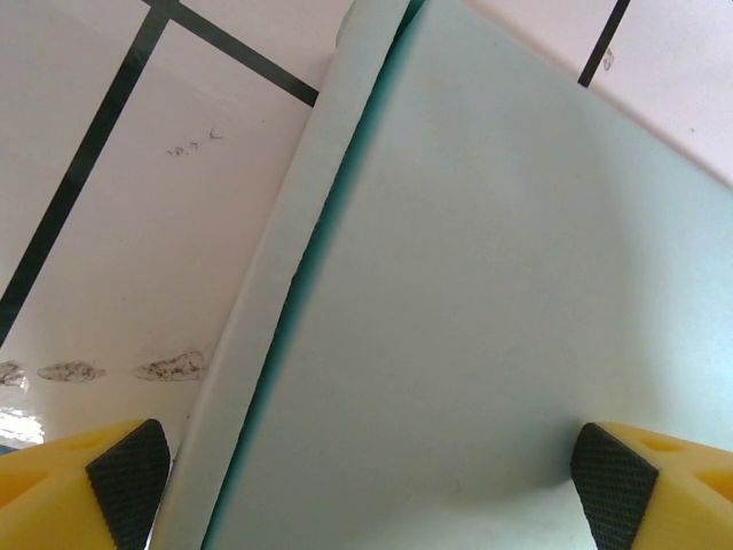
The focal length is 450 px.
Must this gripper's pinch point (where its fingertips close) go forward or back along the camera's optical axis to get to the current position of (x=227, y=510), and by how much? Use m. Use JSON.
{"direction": "back", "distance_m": 0.022}

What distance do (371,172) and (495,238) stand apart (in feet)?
0.086

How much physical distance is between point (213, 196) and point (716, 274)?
112 millimetres

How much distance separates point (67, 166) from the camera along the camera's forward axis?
9.2 cm

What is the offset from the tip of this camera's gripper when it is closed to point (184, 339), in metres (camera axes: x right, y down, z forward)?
(-0.043, -0.020, 0.010)

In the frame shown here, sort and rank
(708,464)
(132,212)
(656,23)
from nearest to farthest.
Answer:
(708,464) → (132,212) → (656,23)

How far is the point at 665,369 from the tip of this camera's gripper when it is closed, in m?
0.064

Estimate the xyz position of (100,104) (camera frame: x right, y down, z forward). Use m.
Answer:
(-0.054, -0.036, 0.092)

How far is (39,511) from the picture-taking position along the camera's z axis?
60mm

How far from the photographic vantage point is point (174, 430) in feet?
0.348

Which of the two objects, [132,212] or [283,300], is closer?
[283,300]

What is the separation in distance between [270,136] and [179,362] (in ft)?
0.184

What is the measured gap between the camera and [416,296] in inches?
3.18

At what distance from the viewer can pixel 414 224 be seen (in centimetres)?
8.0

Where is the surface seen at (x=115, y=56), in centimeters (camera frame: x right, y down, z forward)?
(-5.1, -4.5, 9.2)

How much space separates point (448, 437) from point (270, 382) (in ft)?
0.111

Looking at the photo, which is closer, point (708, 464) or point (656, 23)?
point (708, 464)

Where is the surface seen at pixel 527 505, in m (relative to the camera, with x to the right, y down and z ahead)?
(0.032, 0.045, 0.088)

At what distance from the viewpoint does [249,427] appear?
0.237ft

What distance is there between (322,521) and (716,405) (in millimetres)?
90

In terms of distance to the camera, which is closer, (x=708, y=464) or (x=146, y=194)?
(x=708, y=464)

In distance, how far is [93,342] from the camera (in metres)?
0.098

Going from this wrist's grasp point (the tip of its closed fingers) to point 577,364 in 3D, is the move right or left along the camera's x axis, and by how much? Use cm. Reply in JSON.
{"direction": "right", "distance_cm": 4.0}

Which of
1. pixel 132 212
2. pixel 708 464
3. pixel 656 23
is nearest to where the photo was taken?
pixel 708 464

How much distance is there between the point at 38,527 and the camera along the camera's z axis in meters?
0.060

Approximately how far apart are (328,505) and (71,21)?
0.104 m

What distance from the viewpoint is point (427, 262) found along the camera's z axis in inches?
3.19
